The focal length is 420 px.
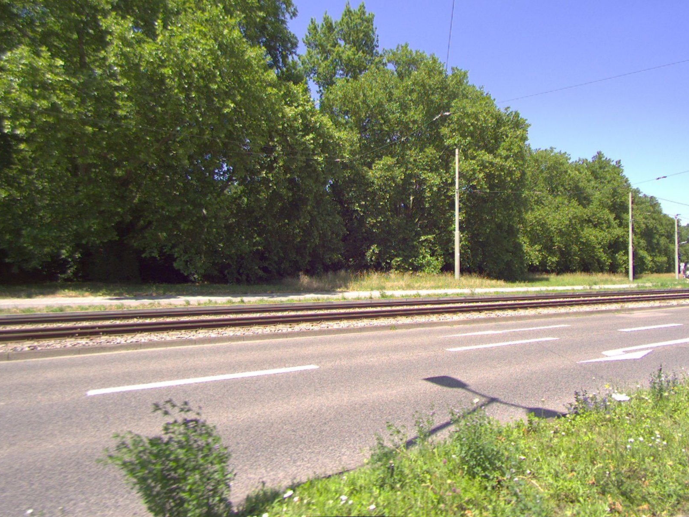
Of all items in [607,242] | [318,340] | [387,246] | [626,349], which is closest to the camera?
[626,349]

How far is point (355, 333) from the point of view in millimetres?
10173

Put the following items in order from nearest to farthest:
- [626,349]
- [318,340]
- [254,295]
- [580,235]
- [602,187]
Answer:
[626,349]
[318,340]
[254,295]
[580,235]
[602,187]

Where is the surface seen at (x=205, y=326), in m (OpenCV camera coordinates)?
(-3.33, 1.57, 10.29)

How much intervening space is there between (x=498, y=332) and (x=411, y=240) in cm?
2766

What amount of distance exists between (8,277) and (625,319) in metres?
30.7

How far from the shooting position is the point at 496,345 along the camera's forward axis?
8257 millimetres

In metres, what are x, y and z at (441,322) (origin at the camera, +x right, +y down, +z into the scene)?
(2.84, 1.79, 12.26)

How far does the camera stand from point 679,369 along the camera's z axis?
20.2 ft

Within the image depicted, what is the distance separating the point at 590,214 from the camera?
66.8 meters

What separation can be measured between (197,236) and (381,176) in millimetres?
15970

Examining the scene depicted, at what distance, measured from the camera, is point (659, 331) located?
1029 centimetres

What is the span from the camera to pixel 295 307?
1478cm

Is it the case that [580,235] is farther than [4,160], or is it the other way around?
[580,235]

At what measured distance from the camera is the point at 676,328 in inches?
431

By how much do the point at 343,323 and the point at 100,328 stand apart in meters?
5.50

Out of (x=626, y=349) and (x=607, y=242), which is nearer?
(x=626, y=349)

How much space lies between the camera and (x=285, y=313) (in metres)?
12.9

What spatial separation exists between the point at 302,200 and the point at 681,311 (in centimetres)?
1967

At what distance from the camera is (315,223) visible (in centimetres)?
2852

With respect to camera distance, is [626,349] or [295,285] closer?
[626,349]

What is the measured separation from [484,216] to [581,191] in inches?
1642

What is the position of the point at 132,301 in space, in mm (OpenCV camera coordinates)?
(-7801, 1544, 15949)
